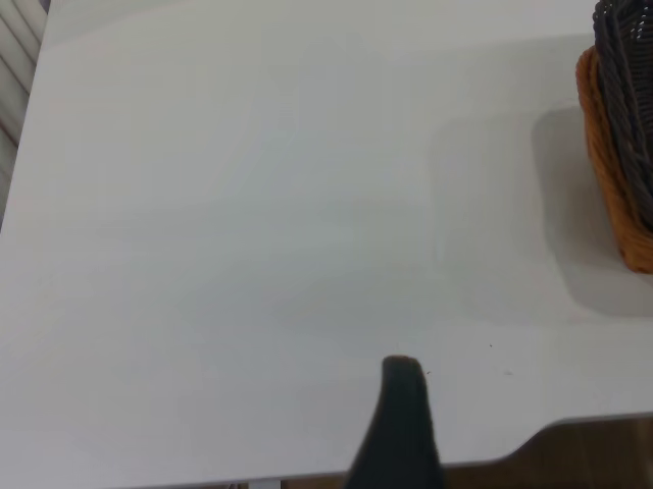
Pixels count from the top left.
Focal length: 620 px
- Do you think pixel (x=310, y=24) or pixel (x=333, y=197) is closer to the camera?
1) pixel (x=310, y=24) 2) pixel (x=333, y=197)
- 2
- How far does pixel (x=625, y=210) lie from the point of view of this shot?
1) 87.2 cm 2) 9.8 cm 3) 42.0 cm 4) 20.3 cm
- 3
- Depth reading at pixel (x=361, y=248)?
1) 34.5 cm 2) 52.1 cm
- 2
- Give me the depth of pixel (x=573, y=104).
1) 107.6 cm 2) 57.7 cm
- 2
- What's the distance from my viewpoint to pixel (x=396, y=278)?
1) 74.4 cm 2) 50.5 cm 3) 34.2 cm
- 2
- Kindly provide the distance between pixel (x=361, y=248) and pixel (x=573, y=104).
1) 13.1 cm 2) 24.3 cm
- 2
